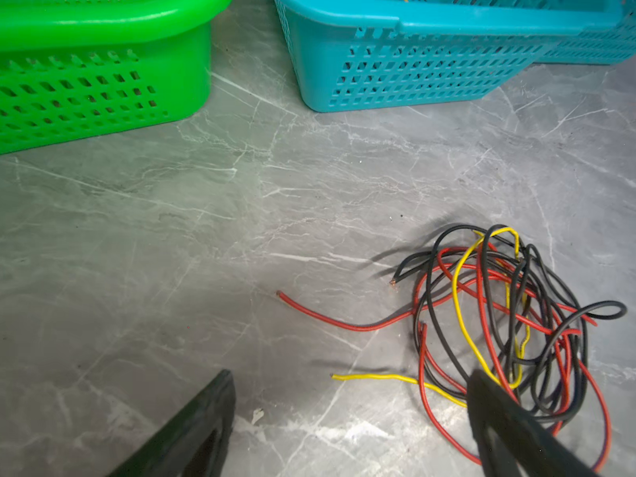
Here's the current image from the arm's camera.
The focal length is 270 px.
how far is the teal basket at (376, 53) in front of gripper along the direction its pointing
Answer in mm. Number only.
135

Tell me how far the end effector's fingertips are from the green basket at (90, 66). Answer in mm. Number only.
180

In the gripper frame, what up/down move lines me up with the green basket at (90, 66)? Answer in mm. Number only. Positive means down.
-97

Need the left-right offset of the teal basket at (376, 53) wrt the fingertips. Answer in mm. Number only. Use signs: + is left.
-14

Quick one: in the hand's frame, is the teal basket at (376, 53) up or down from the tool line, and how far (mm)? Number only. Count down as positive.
-107

